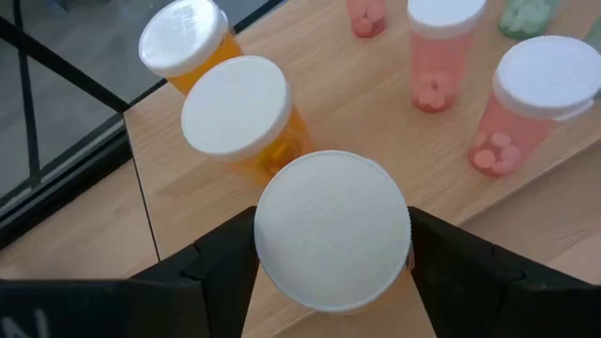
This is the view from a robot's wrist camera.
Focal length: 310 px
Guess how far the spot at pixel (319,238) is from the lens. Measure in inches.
3.4

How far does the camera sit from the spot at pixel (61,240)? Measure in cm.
26.9

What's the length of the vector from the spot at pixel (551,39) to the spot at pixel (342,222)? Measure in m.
0.085

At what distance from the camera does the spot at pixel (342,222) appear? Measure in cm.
8.7

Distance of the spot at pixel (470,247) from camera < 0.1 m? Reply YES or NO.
YES

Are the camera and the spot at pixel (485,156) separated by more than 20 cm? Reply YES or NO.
NO

